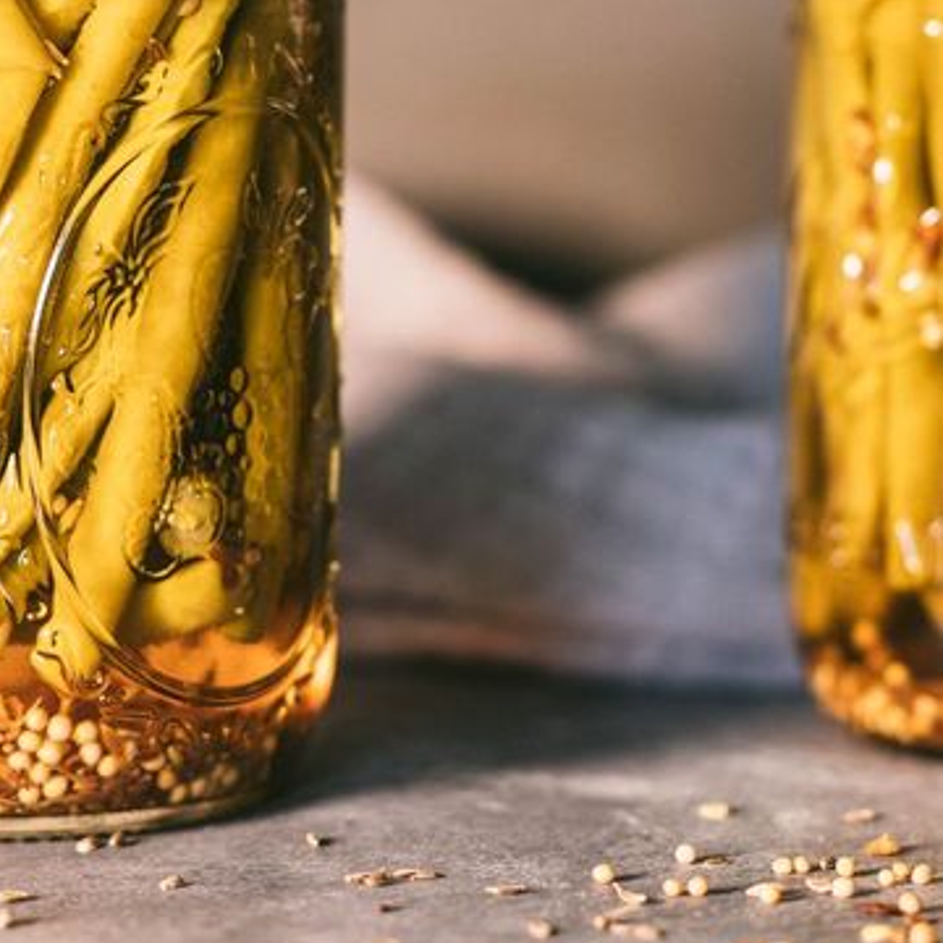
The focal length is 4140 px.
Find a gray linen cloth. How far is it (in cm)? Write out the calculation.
Pixel: (561, 459)
Endpoints: (347, 318), (787, 627)
Apparent size = √((787 - 347)² + (627 - 318)²) = 538 px
Physical size ≈ 8.3 cm
Depth = focal length · physical size / apparent size = 4140 · 8.3 / 538 = 63.9 cm
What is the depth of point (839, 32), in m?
0.564
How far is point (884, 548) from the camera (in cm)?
56.5
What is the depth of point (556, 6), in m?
0.731
